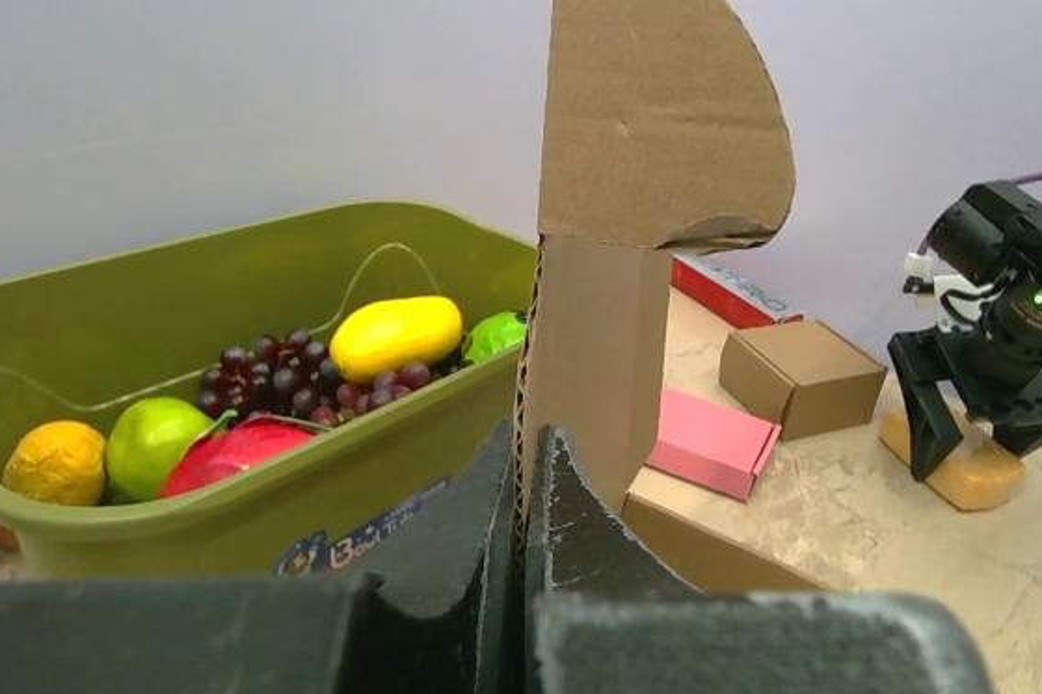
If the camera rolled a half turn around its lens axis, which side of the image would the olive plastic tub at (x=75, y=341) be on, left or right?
right
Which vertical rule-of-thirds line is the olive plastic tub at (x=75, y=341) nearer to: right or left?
left
